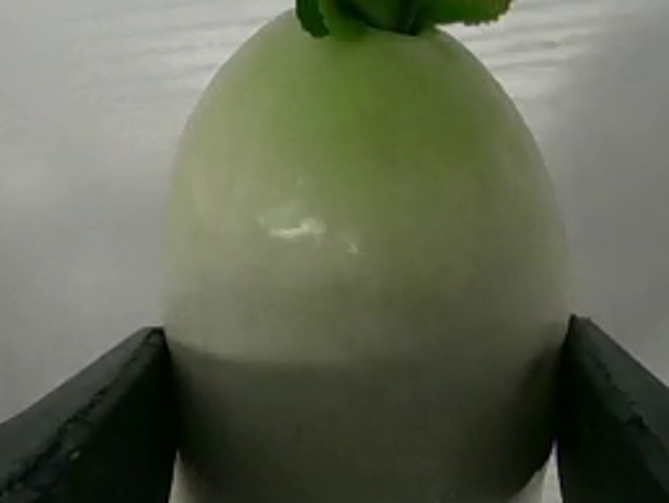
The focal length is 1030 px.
Input: Looking at this photo, what's the depth of the surface at [540, 208]? Give it in m. Tell me briefly.
Output: Maybe 0.131 m.
Input: The surface at [115, 302] closer than the surface at [299, 273]?
Output: no
Input: Under 0.3 m from the camera, the surface at [372, 372]?
Output: yes
Input: Guess how far the surface at [392, 317] is from the lens. Give it in m. Tell me briefly.
Output: About 0.121 m.
Input: How distant is the surface at [517, 418] from the surface at [366, 278]? Give it in m. Tell me briefly.
Output: Roughly 0.031 m in a straight line.
Input: Depth reading at the surface at [366, 278]? Give it in m. Tell me briefly.
Output: Looks like 0.120 m.
